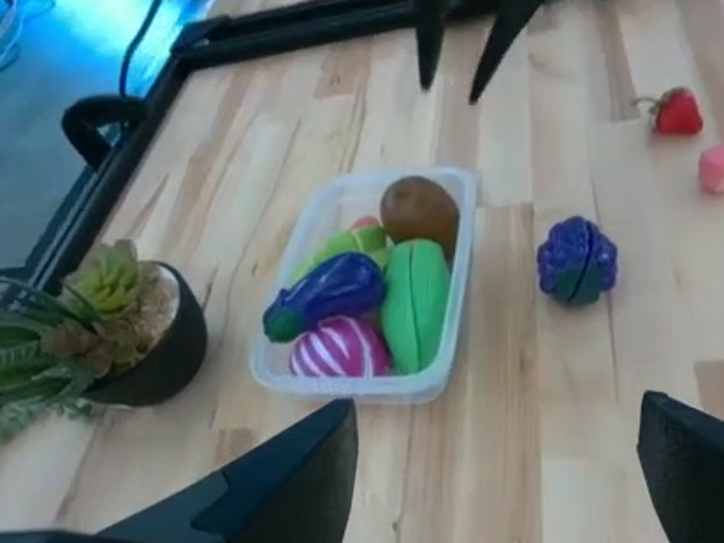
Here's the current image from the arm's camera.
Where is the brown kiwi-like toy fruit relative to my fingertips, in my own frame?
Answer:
Left by 2.6cm, up by 0.2cm and forward by 27.0cm
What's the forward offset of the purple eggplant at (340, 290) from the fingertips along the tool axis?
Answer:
Approximately 21.8cm
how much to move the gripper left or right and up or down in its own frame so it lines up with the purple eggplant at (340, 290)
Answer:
Left by 7.0cm and down by 3.9cm
